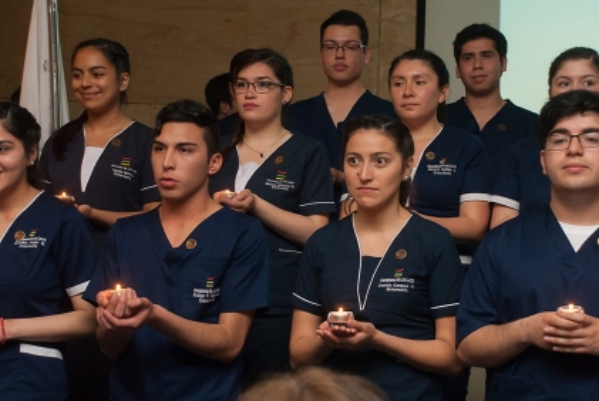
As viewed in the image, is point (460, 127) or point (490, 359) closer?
point (490, 359)

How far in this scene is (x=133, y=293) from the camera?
2572 mm

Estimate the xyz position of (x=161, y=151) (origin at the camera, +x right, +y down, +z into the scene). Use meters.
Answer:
(-0.43, -0.15, 3.10)

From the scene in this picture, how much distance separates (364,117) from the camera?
315 cm

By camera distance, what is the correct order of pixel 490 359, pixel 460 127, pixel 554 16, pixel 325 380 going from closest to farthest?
pixel 325 380 < pixel 490 359 < pixel 460 127 < pixel 554 16

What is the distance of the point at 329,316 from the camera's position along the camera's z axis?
2.58 metres

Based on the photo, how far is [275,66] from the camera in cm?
371

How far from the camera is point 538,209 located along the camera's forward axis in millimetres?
2761

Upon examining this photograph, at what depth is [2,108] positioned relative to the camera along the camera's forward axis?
10.6 feet

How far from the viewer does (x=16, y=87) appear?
5.71m

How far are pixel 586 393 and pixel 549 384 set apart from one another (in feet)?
0.31

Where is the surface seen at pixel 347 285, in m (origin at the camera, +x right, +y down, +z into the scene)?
(0.14, 0.25, 2.91)

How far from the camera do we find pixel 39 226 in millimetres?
3113

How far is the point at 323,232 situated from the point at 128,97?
9.81ft

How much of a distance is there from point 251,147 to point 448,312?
3.72ft

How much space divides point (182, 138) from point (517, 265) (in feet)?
3.64

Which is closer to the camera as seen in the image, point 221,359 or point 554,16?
point 221,359

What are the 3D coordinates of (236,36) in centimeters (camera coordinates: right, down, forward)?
(-37, -97, 578)

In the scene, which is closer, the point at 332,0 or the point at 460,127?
the point at 460,127

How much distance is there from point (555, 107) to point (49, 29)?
2.60m

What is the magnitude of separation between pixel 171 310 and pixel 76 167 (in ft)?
3.34

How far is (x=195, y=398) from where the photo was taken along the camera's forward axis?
2.84 metres

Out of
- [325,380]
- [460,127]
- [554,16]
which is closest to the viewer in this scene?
[325,380]
